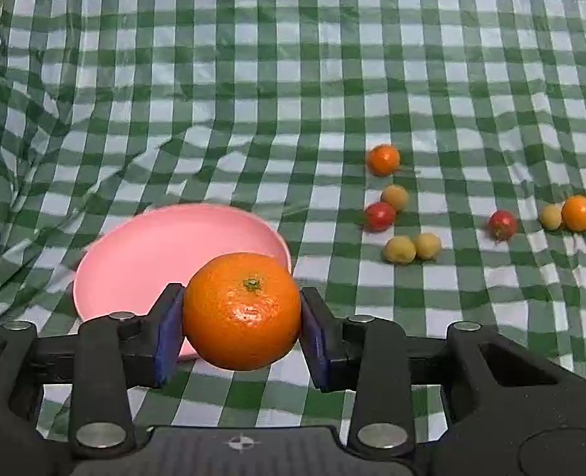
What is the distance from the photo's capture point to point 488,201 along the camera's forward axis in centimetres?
51.7

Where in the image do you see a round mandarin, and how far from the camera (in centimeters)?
(242, 311), 12.3 centimeters

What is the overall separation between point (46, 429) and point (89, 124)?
44.7 centimetres

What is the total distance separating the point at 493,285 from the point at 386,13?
432 millimetres

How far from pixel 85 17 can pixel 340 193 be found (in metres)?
0.466

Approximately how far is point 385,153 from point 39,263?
0.407 m

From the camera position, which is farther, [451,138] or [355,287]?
[451,138]

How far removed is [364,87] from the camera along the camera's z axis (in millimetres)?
634

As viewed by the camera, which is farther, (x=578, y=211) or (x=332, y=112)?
(x=332, y=112)

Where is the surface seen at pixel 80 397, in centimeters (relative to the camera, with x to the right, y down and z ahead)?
(-3.2, 2.6, 6.7)

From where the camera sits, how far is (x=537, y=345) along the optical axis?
355 millimetres

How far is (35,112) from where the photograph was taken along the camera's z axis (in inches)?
21.85

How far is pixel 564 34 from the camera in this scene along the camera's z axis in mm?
588

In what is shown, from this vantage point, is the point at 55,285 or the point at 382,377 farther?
the point at 55,285

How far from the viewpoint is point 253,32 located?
64.5cm

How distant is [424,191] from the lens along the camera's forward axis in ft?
1.759

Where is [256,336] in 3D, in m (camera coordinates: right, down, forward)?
(-0.009, 0.025, 0.122)

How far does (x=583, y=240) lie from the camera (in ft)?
1.490
